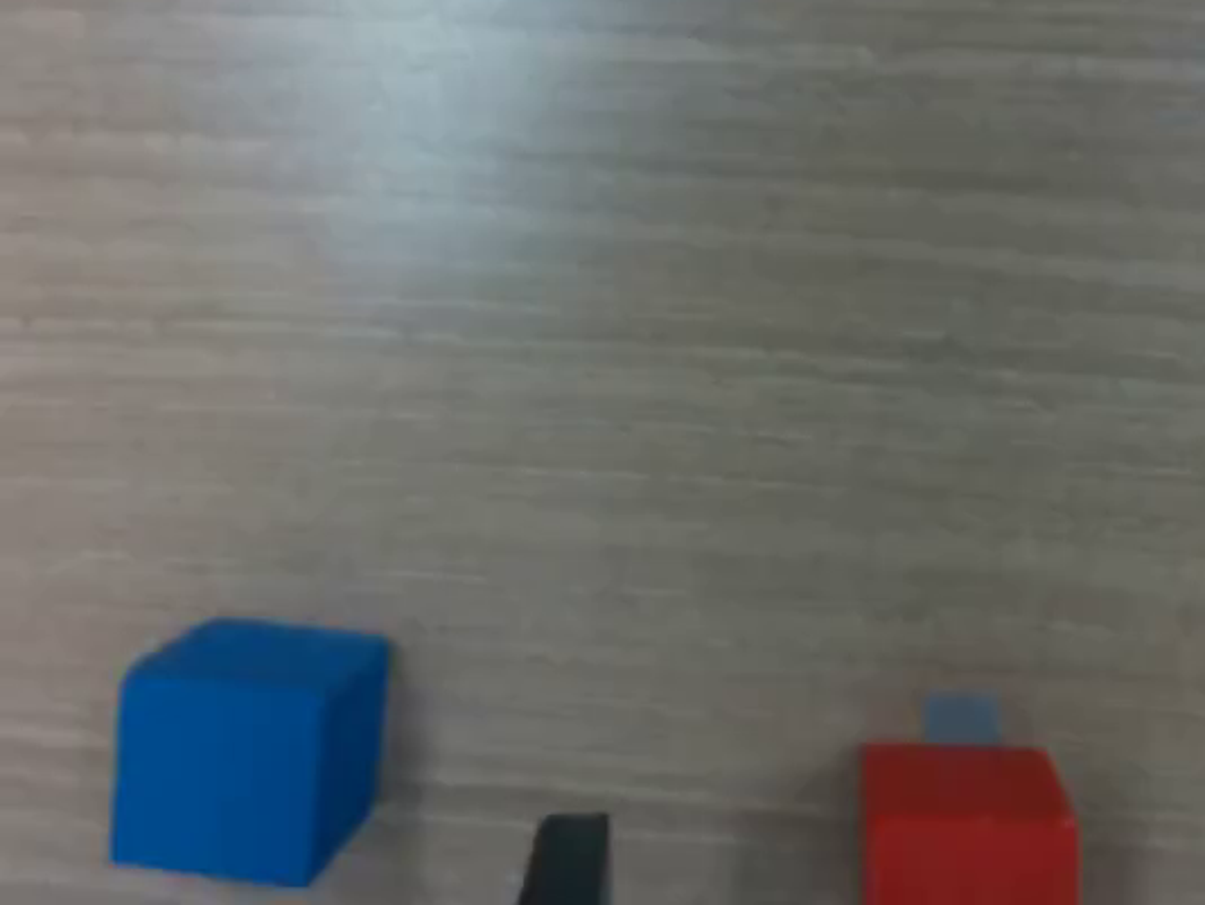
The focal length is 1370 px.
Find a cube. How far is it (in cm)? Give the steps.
Pixel: (249, 730)
Edge pixels: (117, 734), (377, 766)
Size in pixels = sqrt((377 - 117)**2 + (766 - 734)**2) = 262 px
Actual size ~ 3.5 cm
Distance from the camera = focal length * actual size / size in pixels = 1370 * 3.5 / 262 = 18.3 cm
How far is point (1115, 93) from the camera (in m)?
0.183
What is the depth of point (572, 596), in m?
0.192
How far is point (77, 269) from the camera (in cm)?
19.4
